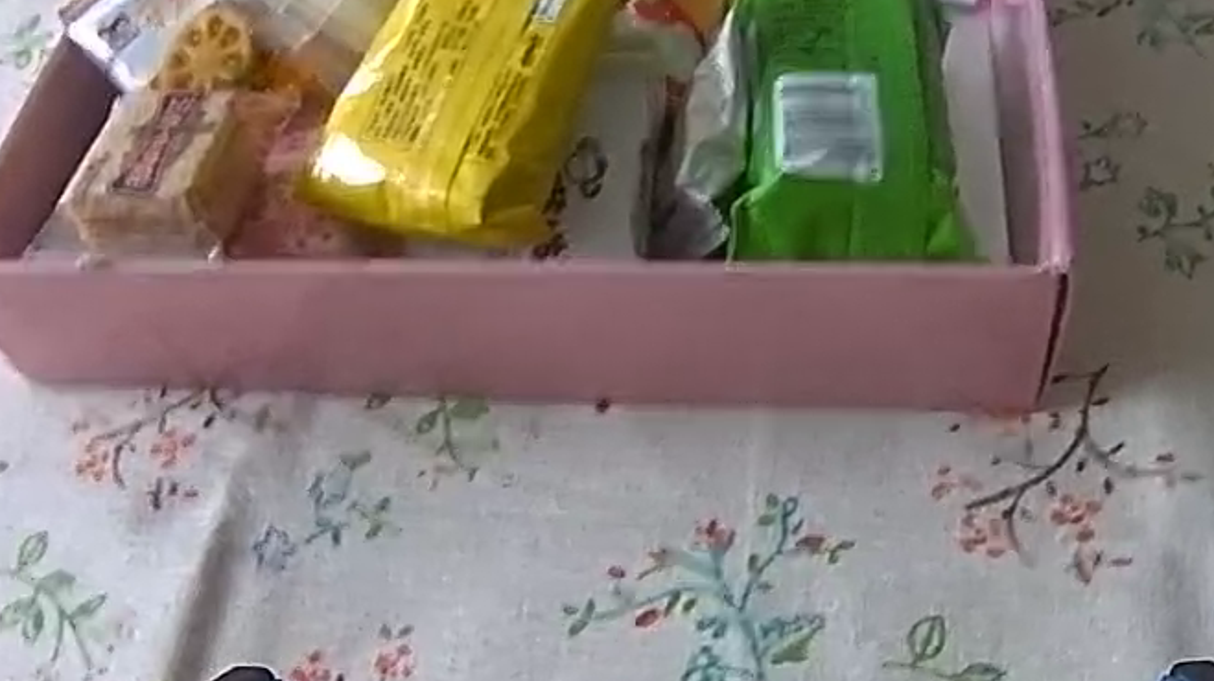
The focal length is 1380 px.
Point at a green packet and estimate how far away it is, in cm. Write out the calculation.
Pixel: (846, 120)
Endpoints: (746, 111), (945, 113)
Apparent size = √((945 - 746)² + (113 - 111)²) = 199 px
Actual size ≈ 4.2 cm
Distance from the camera = focal length · actual size / apparent size = 1380 · 4.2 / 199 = 29.1 cm
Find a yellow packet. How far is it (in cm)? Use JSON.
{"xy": [478, 83], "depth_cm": 28.1}
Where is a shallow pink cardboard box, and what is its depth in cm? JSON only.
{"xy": [524, 332], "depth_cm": 28.0}
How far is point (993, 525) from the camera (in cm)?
27.2
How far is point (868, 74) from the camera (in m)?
0.293
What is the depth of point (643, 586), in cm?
27.0
